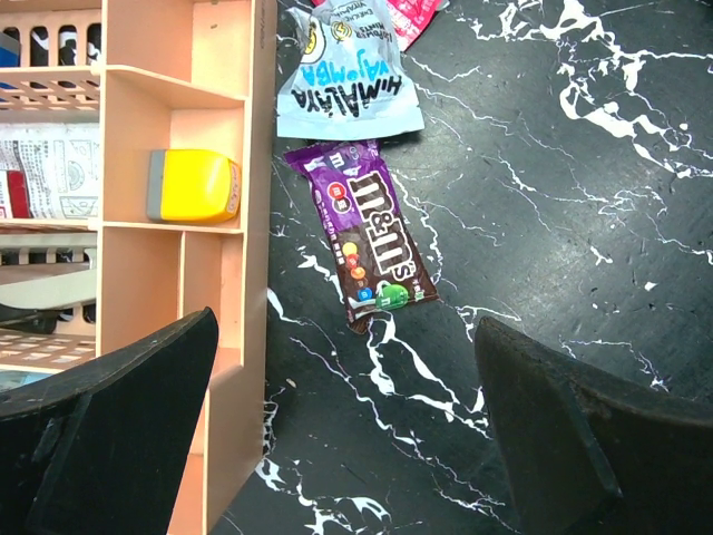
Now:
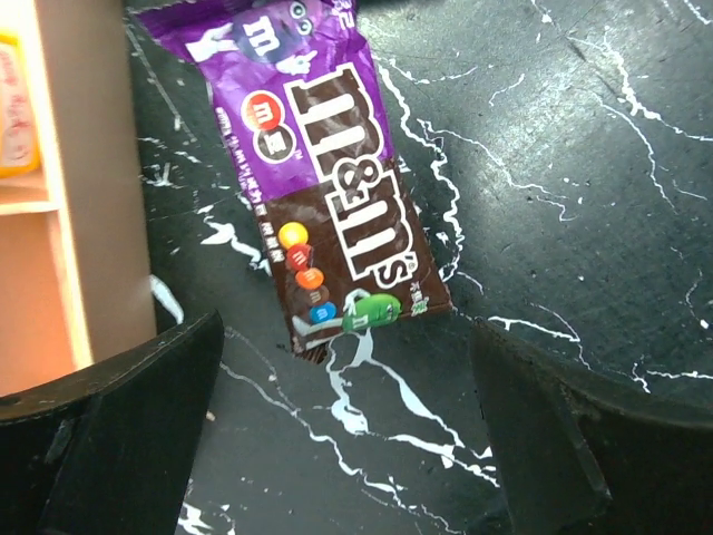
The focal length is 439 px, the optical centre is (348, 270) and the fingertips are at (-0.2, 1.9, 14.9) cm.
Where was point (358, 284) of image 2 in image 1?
[383, 277]
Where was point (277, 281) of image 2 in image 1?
[340, 278]
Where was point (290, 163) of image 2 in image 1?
[348, 213]
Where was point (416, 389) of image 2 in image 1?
[423, 358]
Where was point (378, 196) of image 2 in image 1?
[392, 230]
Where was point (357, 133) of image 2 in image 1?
[380, 200]
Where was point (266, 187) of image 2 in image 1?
[337, 225]
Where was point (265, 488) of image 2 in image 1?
[325, 444]
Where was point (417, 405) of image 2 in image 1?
[425, 370]
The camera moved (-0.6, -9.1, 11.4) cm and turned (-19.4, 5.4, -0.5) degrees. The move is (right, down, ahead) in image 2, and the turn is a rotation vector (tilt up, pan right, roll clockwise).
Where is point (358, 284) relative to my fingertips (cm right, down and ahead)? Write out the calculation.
Match in image 1: (383, 277)
Lens distortion: small
With the camera's turn undone = (383, 277) rotated by (19.4, -5.4, 0.5) degrees = (343, 123)
Parallax in y = 123 − 284 = -161 px
Pixels from centre = 123 − 270 = -147 px
Depth = (focal length × move down − pixels from centre × move ahead) / parallax = (439 × (-9.1) − (-147) × 11.4) / (-161) = (-3994.9 − (-1675.8)) / (-161) = -2319.1 / (-161) = 14.4 cm
Right of the camera = (x − centre x) × depth / focal length = (358 − 348) × 14.4 / 439 = 0.3 cm
Down from the camera = (y − centre y) × depth / focal length = (284 − 270) × 14.4 / 439 = 0.5 cm
Offset = (right, down, depth) − fingertips = (0.3, 0.5, 14.4) − (-0.2, 1.9, 14.9) = (0.5, -1.4, -0.5) cm
Between the fingers? maybe
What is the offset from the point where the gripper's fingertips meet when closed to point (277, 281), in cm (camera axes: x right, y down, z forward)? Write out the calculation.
Match in image 1: (340, 278)
Lens distortion: small
With the camera's turn undone = (340, 278) rotated by (19.4, -5.4, 0.5) degrees = (297, 124)
Parallax in y = 124 − 281 = -157 px
Pixels from centre = 124 − 270 = -146 px
Depth = (focal length × move down − pixels from centre × move ahead) / parallax = (439 × (-9.1) − (-146) × 11.4) / (-157) = (-3994.9 − (-1664.4)) / (-157) = -2330.5 / (-157) = 14.8 cm
Right of the camera = (x − centre x) × depth / focal length = (277 − 348) × 14.8 / 439 = -2.4 cm
Down from the camera = (y − centre y) × depth / focal length = (281 − 270) × 14.8 / 439 = 0.4 cm
Offset = (right, down, depth) − fingertips = (-2.4, 0.4, 14.8) − (-0.2, 1.9, 14.9) = (-2.2, -1.5, -0.1) cm
Between the fingers? maybe
